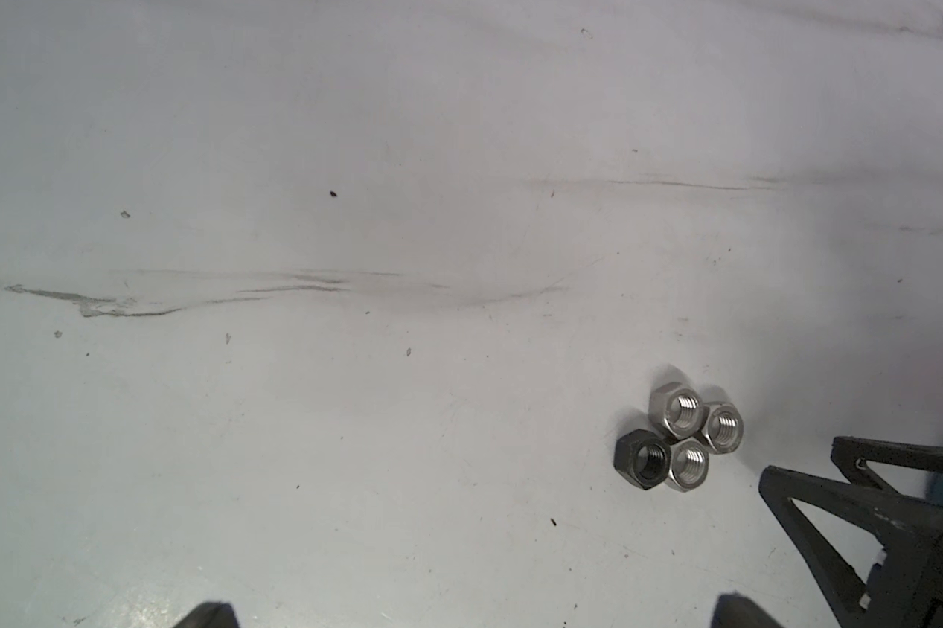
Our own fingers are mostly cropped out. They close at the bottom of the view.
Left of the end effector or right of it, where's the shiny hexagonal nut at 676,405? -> Right
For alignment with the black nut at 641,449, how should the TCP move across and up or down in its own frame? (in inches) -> Right 3.7 in, down 2.9 in
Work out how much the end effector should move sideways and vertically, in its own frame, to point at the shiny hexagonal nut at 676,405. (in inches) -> Right 4.5 in, down 2.3 in
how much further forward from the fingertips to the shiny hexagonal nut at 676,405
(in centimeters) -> About 15.2 cm
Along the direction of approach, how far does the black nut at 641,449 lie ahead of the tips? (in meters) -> About 0.137 m
